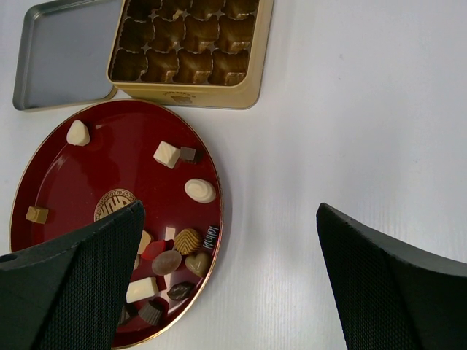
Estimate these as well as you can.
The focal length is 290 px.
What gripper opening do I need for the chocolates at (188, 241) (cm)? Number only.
3

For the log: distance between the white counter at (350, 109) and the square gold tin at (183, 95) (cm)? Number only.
19

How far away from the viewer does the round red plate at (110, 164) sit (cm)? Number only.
39

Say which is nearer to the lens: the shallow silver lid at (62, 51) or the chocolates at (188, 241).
chocolates

